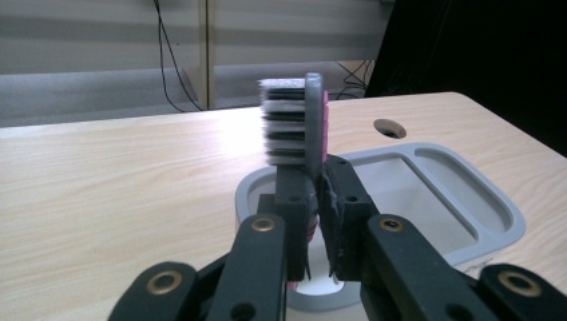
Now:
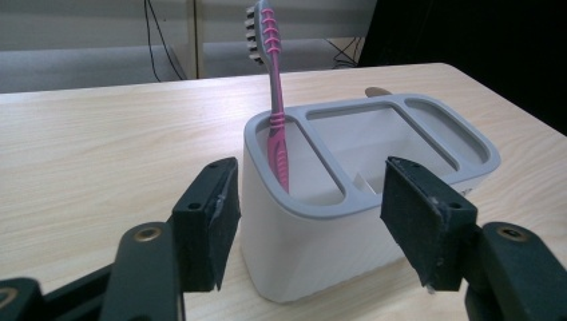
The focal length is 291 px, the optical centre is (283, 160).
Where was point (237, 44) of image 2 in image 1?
[247, 67]
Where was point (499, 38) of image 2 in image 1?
[512, 63]
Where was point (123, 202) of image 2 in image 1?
[114, 249]
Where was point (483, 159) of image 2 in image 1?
[505, 224]
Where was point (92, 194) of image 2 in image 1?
[82, 239]
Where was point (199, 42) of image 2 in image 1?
[211, 64]
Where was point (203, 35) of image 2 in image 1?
[215, 58]
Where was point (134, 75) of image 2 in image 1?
[146, 96]
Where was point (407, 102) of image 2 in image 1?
[417, 152]
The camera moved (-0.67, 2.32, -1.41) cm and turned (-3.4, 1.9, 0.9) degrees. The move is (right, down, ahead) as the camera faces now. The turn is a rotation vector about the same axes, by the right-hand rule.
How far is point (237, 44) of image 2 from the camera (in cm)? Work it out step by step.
Match in image 1: (247, 67)
Lens distortion: small
Corrected for the turn = (247, 67) rotated by (3.4, -1.9, -0.9) degrees = (235, 48)
Parallax in y = 48 - 44 = 4 px, too small to triangulate
Depth by eye ≈ 176.3 cm
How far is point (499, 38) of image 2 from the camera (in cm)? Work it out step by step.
Match in image 1: (512, 63)
Lens distortion: small
Corrected for the turn = (512, 63) rotated by (3.4, -1.9, -0.9) degrees = (500, 43)
Parallax in y = 43 - 38 = 5 px, too small to triangulate
Depth by eye ≈ 105.9 cm
